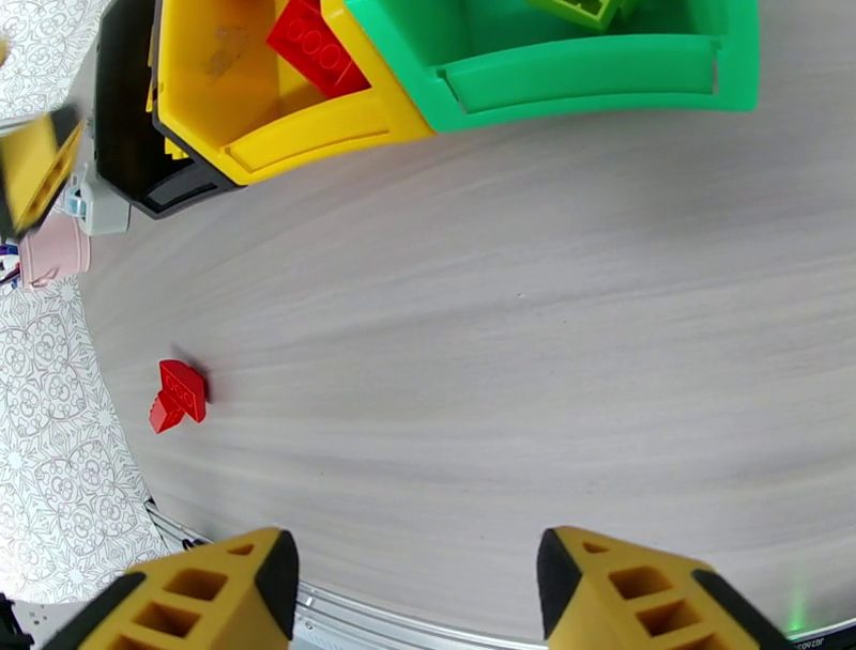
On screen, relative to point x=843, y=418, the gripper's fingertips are lower.
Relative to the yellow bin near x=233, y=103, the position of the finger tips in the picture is lower.
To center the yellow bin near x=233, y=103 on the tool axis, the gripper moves 10.2 cm left and 10.0 cm up.
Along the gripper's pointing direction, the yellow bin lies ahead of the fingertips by 17.2 cm.
